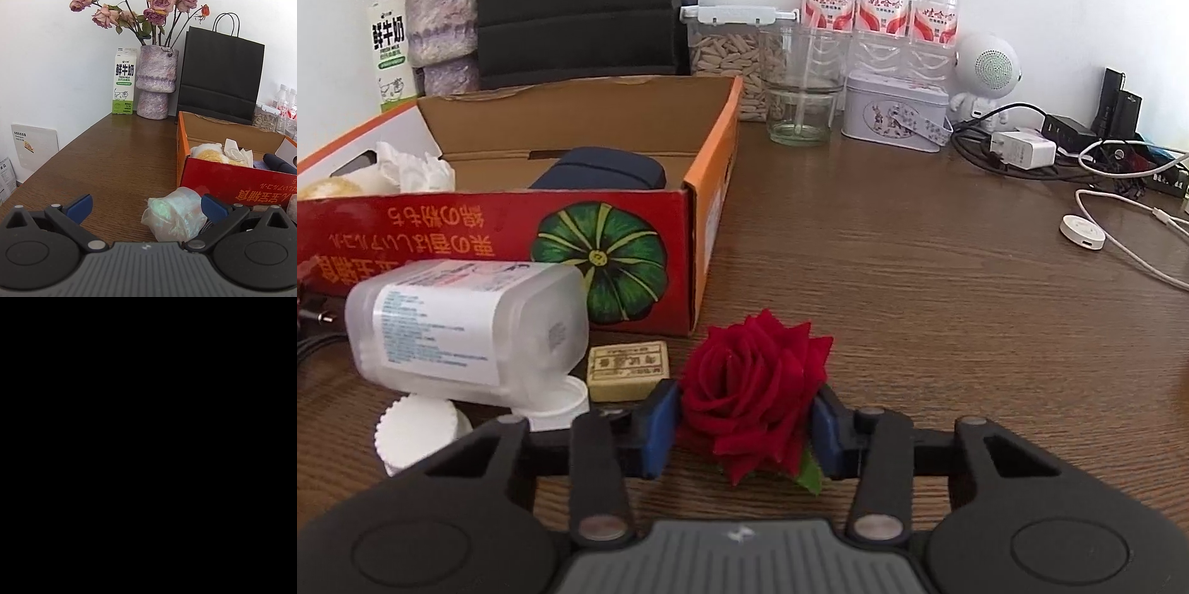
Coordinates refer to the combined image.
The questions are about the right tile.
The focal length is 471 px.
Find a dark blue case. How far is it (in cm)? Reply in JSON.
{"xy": [601, 170], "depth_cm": 25.5}
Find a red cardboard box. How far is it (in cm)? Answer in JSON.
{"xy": [427, 233], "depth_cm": 17.6}
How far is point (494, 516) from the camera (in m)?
0.05
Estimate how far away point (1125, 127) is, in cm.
45.2
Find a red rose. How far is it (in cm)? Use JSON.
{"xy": [754, 385], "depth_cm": 12.4}
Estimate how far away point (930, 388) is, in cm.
18.5
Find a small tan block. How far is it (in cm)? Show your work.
Pixel: (628, 362)
Edges: (585, 376), (670, 369)
Size in pixels = √((670 − 585)² + (376 − 369)²) = 85 px
True size ≈ 3.2 cm
Distance = focal length × true size ÷ size in pixels = 471 × 3.2 ÷ 85 = 17.7 cm
